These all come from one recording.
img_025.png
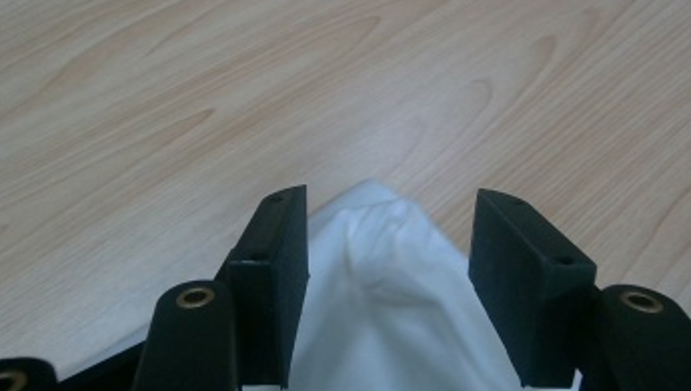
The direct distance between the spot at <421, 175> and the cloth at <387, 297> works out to 5.6 centimeters.
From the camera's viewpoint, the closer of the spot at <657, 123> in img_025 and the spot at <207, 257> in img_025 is the spot at <207, 257> in img_025.
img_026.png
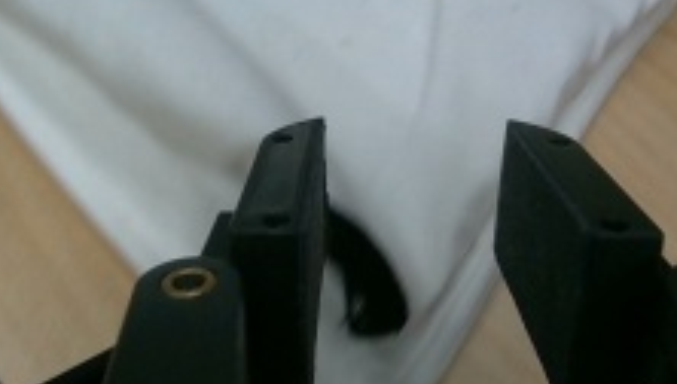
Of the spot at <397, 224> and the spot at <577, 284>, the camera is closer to the spot at <577, 284>.
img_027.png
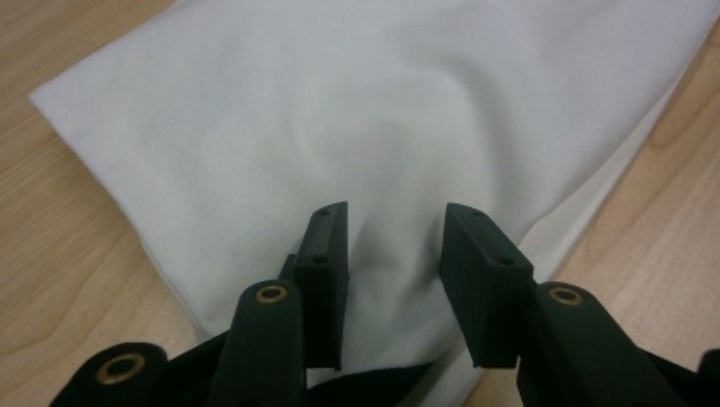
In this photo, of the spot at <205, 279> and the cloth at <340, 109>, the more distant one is the cloth at <340, 109>.
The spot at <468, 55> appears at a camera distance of 12.9 centimeters.
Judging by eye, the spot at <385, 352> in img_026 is 14.5 centimeters from the camera.
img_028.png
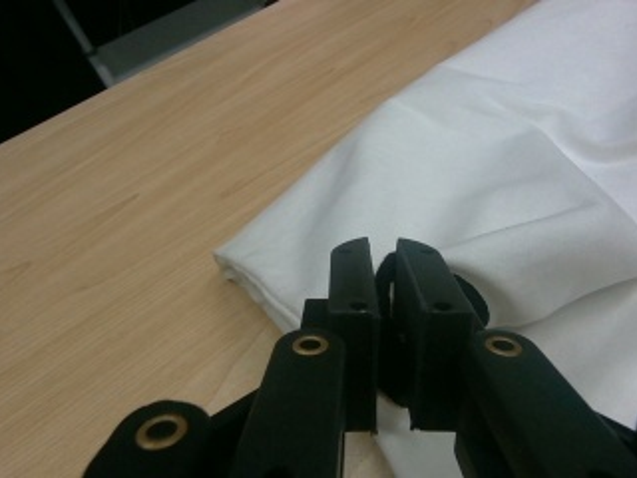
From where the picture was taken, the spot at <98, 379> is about 19.1 centimeters away.
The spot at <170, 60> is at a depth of 43.7 centimeters.
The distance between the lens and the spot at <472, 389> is 6.6 centimeters.
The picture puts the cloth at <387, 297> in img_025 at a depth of 15.9 centimeters.
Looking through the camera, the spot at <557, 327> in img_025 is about 7.3 centimeters away.
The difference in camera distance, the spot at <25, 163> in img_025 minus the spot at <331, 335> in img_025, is 2.4 centimeters.
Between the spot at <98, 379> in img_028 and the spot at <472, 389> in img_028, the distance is 17.7 centimeters.
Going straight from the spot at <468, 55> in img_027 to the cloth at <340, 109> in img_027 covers 4.9 centimeters.
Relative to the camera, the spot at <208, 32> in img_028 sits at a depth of 176.0 centimeters.
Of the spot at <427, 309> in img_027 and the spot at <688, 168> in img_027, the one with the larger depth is the spot at <688, 168> in img_027.
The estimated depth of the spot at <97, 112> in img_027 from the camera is 13.7 centimeters.
